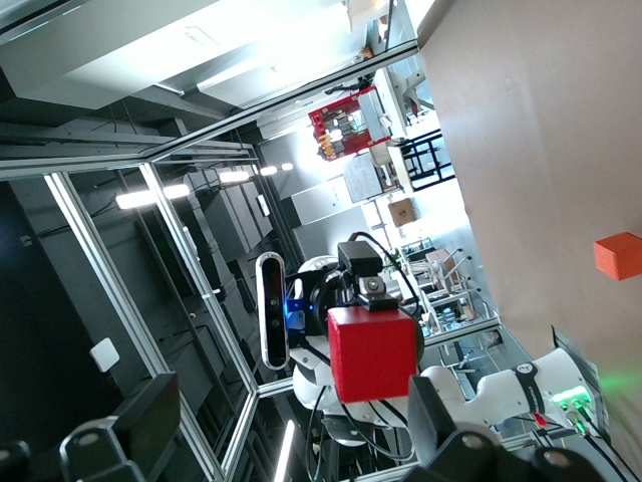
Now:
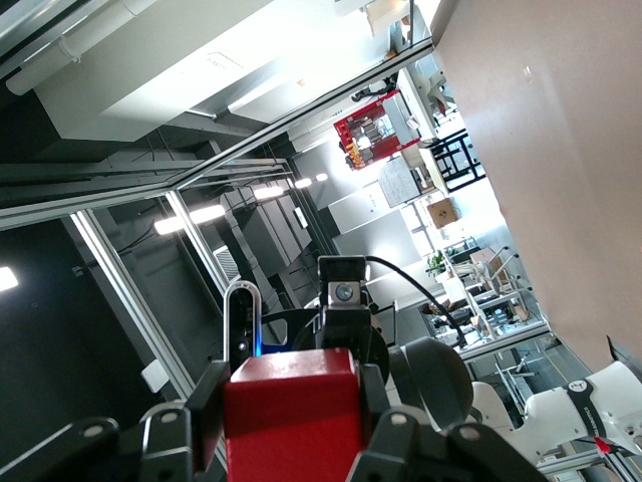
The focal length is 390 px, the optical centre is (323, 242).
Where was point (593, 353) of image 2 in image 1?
[537, 343]
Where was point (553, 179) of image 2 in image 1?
[520, 182]
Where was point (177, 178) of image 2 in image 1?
[151, 151]
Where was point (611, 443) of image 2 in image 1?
[547, 419]
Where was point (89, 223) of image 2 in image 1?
[64, 185]
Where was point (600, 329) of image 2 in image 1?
[546, 320]
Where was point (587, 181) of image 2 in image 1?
[551, 184]
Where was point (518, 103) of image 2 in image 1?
[495, 110]
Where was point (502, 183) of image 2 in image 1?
[470, 183]
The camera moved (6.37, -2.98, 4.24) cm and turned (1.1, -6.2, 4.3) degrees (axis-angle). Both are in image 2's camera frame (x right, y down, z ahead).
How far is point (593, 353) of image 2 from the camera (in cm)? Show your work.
In image 1: (537, 343)
Lens distortion: small
With the camera's turn undone = (537, 343) rotated by (-1.1, 6.2, -4.3) degrees = (605, 339)
Shift in y = 339 - 353 = -14 px
Pixels from centre = 339 - 242 = 97 px
Depth = (focal length × move down - pixels from centre × move ahead) / shift = (390 × (-2.98) - 97 × 4.24) / (-14) = (-1162.2 - 411.28) / (-14) = -1573.48 / (-14) = 112.4 cm
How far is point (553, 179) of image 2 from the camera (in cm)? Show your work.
In image 1: (520, 182)
Lens distortion: small
With the camera's turn undone = (520, 182) rotated by (-1.1, 6.2, -4.3) degrees = (570, 169)
Shift in x = 570 - 553 = 17 px
Pixels from centre = 570 - 323 = 247 px
Depth = (focal length × move right - pixels from centre × move ahead) / shift = (390 × 6.37 - 247 × 4.24) / 17 = (2484.3 - 1047.28) / 17 = 1437.02 / 17 = 84.5 cm
